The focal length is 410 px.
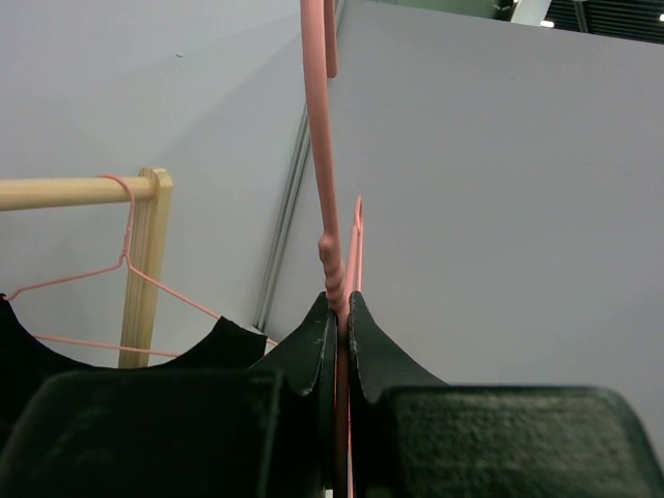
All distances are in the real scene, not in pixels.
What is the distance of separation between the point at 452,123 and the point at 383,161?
178 mm

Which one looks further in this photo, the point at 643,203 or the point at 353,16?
the point at 353,16

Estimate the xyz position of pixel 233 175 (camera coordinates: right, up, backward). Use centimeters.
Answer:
(-23.3, 16.6, -91.0)

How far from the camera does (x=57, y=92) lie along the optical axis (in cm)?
56.7

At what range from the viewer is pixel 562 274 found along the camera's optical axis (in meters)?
0.773

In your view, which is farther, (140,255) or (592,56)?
(592,56)

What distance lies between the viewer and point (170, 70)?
68.5 centimetres

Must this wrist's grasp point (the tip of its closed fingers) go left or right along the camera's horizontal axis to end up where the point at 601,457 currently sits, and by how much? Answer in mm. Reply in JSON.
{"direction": "right", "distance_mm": 18}

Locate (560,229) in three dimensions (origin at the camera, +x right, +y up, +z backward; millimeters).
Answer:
(423, 38, -762)

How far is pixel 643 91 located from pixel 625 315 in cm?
38.6

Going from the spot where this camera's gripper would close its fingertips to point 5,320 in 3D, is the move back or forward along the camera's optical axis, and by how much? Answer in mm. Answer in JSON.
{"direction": "forward", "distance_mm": 321}

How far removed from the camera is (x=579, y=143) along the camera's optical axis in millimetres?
720

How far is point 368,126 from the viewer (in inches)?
37.40

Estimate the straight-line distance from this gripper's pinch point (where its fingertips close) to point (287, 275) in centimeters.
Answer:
103.5

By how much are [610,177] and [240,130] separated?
71.9cm

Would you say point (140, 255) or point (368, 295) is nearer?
point (140, 255)

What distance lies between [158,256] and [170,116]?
0.342m

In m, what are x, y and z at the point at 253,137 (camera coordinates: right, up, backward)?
(-0.188, 0.252, -0.909)

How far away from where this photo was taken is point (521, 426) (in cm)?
3.1

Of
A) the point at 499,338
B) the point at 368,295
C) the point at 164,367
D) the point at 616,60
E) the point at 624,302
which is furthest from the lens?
the point at 368,295

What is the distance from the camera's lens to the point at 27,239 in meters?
0.619

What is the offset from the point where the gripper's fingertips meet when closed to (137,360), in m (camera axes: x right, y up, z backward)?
(-0.274, -0.132, -0.400)

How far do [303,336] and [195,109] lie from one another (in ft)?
2.501

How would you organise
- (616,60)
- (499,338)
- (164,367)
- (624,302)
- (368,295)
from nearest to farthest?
1. (164,367)
2. (616,60)
3. (624,302)
4. (499,338)
5. (368,295)

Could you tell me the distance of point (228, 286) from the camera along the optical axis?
3.499 feet

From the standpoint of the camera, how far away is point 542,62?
2.398 ft

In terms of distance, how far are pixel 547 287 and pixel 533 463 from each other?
863 mm
